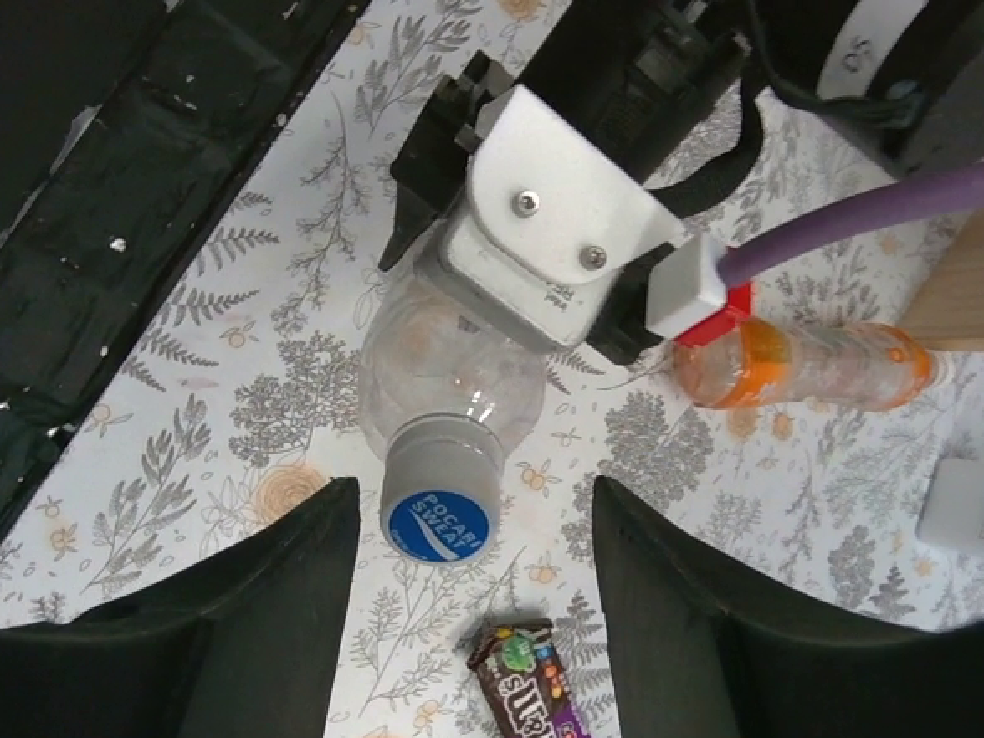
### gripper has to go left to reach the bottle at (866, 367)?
no

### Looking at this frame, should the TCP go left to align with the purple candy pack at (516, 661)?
no

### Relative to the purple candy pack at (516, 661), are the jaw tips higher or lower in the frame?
higher

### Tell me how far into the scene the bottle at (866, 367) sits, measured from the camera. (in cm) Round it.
41 centimeters

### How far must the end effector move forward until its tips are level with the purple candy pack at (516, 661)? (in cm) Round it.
6 centimeters

